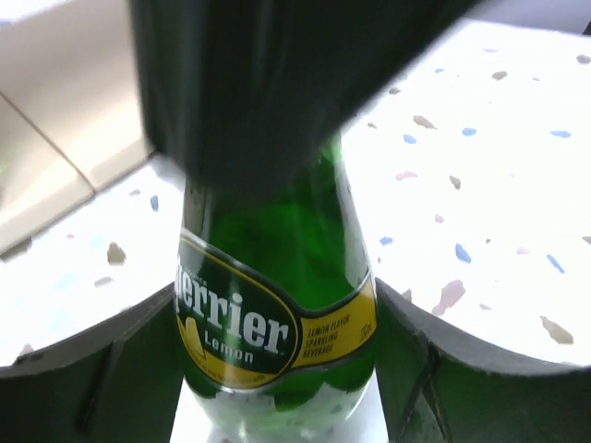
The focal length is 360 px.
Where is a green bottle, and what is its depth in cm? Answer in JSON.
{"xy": [275, 299], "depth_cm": 8.5}
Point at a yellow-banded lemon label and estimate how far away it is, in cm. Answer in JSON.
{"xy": [247, 334], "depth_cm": 8.8}
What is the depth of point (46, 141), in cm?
26.5
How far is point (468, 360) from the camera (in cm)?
6.7
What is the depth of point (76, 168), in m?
0.251
